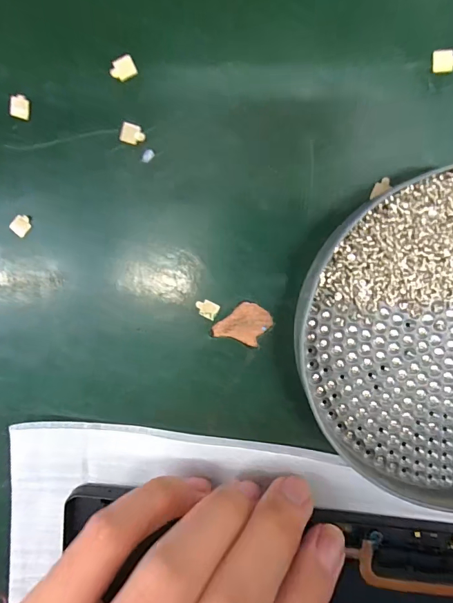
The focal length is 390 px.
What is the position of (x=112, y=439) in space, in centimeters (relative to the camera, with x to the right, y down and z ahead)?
(-4.5, 5.4, 15.2)

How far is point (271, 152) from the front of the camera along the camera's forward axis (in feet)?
0.443

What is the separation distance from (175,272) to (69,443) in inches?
3.08

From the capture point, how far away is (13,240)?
0.143 metres

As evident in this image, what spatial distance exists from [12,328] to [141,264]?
0.056 m

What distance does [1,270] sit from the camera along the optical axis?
0.145 m

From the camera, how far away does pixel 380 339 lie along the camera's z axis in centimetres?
13.5

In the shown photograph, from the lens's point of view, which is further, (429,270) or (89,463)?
(89,463)

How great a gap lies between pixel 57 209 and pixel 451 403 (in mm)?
158

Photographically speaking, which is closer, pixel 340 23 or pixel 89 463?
pixel 340 23

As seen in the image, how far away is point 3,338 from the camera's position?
149 millimetres

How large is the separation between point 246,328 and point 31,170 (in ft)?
0.318

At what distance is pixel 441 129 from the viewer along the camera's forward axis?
13.3cm

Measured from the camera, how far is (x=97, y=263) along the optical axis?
0.144m

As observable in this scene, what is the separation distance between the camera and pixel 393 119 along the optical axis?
13.3 cm

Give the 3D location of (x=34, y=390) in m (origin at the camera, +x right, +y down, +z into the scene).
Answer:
(-0.075, 0.035, 0.150)

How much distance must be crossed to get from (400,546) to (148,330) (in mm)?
129

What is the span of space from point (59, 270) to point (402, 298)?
0.408 ft

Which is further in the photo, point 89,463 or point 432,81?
point 89,463

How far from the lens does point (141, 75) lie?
0.133 metres

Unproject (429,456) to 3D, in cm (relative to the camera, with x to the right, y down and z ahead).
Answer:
(7.4, 5.7, 14.1)
